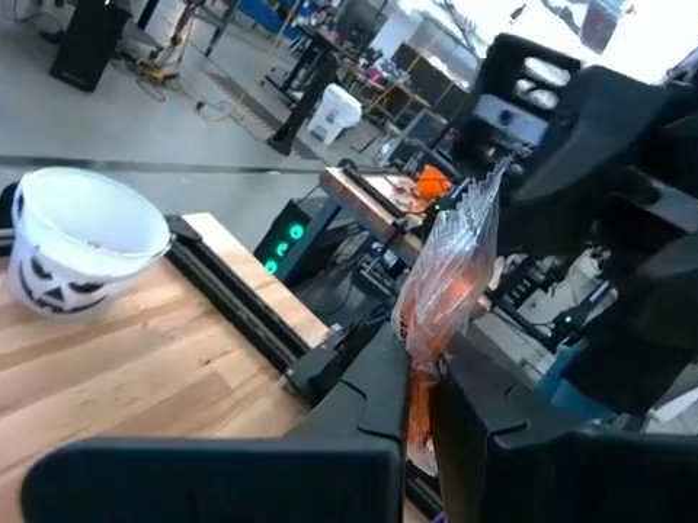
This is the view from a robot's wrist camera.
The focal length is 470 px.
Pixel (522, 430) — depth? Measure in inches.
About 2 inches
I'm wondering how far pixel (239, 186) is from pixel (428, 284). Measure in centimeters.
About 332 centimeters
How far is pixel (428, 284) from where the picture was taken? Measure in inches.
About 3 inches
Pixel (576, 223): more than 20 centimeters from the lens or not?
No
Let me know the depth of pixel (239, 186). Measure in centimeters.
About 328 centimeters
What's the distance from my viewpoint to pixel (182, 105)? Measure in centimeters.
About 382 centimeters
